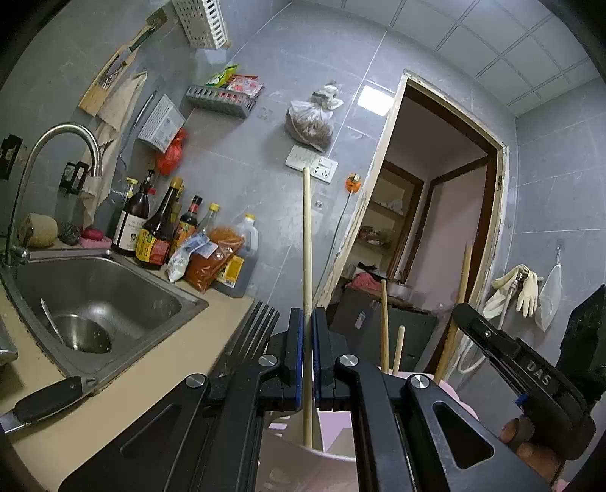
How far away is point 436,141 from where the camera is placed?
1.643 metres

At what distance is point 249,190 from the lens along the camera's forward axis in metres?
0.754

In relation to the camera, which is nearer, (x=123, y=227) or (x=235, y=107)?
(x=123, y=227)

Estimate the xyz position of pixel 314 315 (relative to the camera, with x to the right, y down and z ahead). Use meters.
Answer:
(0.005, 0.032, 0.119)

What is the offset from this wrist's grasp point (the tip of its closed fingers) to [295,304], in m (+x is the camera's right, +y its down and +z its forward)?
(-0.029, 0.133, 0.653)

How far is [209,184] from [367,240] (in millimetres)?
1677

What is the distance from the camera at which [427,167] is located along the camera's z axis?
2.027 meters

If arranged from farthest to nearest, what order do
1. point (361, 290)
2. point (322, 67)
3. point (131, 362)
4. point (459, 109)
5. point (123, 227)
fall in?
1. point (361, 290)
2. point (459, 109)
3. point (322, 67)
4. point (123, 227)
5. point (131, 362)

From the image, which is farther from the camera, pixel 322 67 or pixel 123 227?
pixel 322 67

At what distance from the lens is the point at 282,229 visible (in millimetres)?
769

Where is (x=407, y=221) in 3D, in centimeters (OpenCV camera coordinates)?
(99.3, -32.6, 207.5)

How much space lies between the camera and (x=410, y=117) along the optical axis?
1514 mm

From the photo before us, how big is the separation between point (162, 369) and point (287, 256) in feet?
1.895

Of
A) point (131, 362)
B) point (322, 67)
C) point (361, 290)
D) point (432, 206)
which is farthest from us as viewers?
point (432, 206)

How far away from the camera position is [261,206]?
760 mm

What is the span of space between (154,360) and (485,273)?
4.041 ft

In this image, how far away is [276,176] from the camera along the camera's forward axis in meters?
0.761

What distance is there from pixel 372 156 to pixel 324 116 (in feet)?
0.776

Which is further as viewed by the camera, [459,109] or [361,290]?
[361,290]

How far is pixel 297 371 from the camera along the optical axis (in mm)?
76

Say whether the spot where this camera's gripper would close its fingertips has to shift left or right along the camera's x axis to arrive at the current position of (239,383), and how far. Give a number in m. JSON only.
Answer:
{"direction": "left", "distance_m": 0.021}

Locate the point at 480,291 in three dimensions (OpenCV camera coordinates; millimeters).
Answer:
(829, 173, 858)

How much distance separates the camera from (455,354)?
84.5 cm

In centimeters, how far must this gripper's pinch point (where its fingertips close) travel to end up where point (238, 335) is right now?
37.3

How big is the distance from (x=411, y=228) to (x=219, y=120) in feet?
6.226

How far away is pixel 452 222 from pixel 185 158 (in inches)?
68.71

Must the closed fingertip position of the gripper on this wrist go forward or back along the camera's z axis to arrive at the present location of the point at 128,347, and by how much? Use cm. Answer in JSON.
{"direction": "forward", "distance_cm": 9.3}
